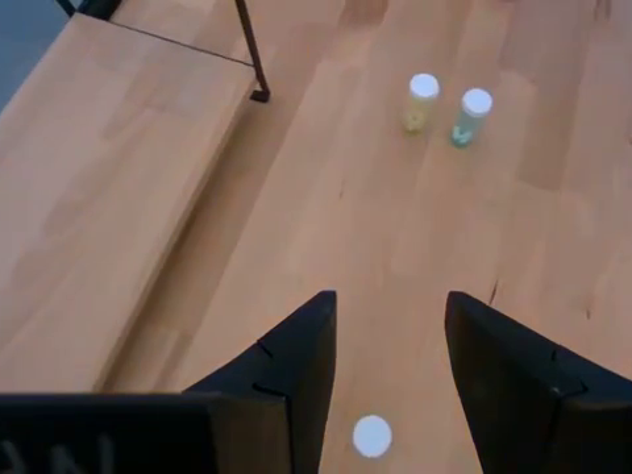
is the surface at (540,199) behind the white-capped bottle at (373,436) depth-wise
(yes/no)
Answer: yes
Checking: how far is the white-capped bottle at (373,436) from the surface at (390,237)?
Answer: The distance is about 179 millimetres.
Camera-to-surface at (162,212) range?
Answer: Depth: 371 millimetres.
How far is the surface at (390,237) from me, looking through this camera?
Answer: Somewhere near 402 millimetres.
